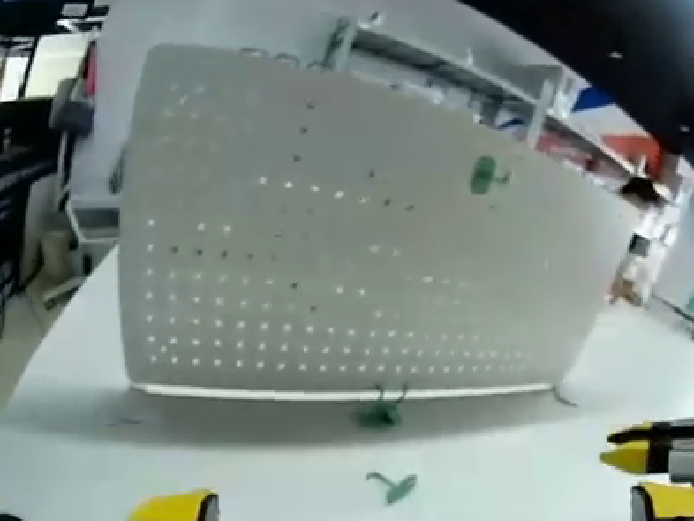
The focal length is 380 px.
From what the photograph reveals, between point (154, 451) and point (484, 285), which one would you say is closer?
point (154, 451)

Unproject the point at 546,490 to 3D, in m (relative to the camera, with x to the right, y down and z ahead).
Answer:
(0.235, 0.277, 0.346)

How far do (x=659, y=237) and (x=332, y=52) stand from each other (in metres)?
4.353

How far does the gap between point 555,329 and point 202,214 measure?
1.758 feet

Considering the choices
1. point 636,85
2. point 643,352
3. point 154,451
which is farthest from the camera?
point 636,85

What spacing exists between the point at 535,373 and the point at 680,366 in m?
0.864

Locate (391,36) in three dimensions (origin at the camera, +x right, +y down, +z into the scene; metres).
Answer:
(0.193, -1.376, 1.992)

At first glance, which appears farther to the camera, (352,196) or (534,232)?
(534,232)

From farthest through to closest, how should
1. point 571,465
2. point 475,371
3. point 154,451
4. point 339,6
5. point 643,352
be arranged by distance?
point 339,6 > point 643,352 > point 475,371 > point 571,465 > point 154,451

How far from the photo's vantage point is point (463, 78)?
2.472 metres

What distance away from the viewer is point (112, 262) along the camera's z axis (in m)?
0.697

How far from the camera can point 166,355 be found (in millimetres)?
383

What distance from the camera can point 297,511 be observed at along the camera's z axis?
290mm

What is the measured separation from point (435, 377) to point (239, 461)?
0.294 meters

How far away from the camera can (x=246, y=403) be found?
41.9 cm

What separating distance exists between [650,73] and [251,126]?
3766 mm

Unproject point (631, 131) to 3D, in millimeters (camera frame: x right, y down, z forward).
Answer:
(3113, -1659, 3235)

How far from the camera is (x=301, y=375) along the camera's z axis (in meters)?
0.439

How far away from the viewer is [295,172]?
13.92 inches

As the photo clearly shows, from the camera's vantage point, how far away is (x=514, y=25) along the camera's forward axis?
260.8 cm

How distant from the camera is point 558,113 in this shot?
2.469m

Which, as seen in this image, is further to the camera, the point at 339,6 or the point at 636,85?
the point at 636,85

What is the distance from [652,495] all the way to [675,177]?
17.201 feet
